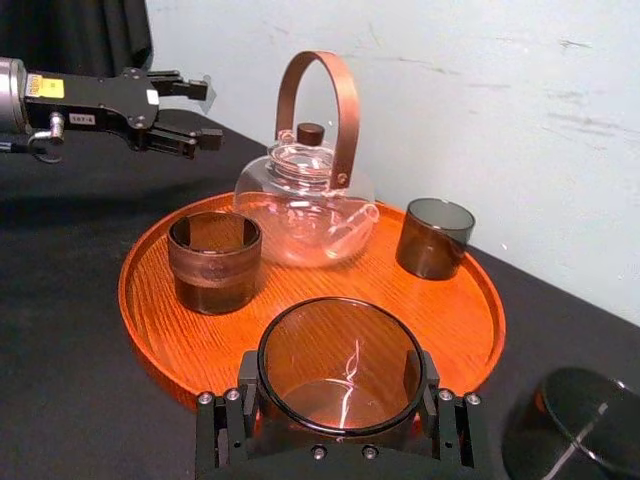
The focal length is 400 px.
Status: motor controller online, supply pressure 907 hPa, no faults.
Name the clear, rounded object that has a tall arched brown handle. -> A glass teapot
Range to the point at (x=624, y=371)? Reply in plain English. -> I'd say 31.8 centimetres.
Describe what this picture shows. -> A gripper holds a dark-tinted glass in front of a round orange tray with a clear teapot and more tinted glasses, while another robot arm reaches in from the left.
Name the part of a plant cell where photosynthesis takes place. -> Photosynthesis takes place in the chloroplasts.
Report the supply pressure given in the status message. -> The supply pressure is 907 hPa.
Of the point at (x=81, y=199) and the point at (x=173, y=158), which one is farther from the camera? Reply in plain English. -> The point at (x=173, y=158) sits farther back.
Determine whether the tray at pixel (x=456, y=320) is positioned farther from the camera than the point at (x=151, y=191). (Y/N) -> N
